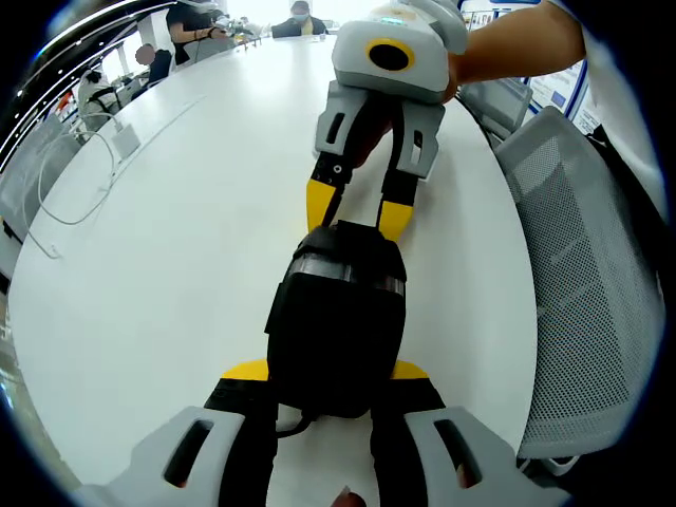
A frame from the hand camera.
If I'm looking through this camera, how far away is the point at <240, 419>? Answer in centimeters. 5.4 centimeters
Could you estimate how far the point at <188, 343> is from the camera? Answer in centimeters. 12.9 centimeters
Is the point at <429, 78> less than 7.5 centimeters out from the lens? No
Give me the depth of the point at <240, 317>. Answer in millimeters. 143 millimeters
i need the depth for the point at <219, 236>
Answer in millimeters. 172 millimeters
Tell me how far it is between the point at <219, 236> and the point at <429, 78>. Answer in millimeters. 196 millimeters
